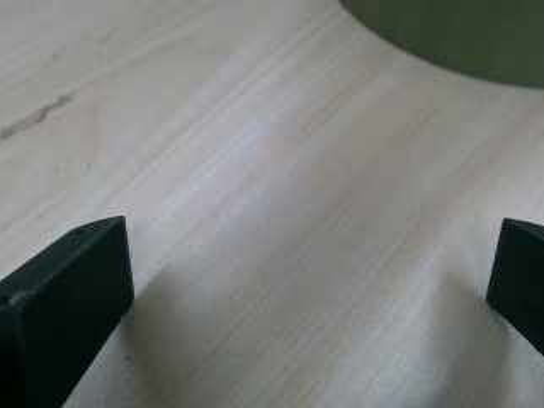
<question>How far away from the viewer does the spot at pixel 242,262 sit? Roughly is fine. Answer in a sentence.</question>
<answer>The spot at pixel 242,262 lies at roughly 4 inches from the camera.</answer>
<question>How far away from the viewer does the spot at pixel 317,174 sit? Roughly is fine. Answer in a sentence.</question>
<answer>The spot at pixel 317,174 lies at roughly 5 inches from the camera.</answer>
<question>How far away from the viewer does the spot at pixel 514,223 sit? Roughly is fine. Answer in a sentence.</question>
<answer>The spot at pixel 514,223 lies at roughly 3 inches from the camera.</answer>
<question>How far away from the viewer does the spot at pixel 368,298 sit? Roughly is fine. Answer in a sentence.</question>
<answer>The spot at pixel 368,298 lies at roughly 4 inches from the camera.</answer>
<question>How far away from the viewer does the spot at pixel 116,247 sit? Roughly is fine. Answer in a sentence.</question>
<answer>The spot at pixel 116,247 lies at roughly 3 inches from the camera.</answer>
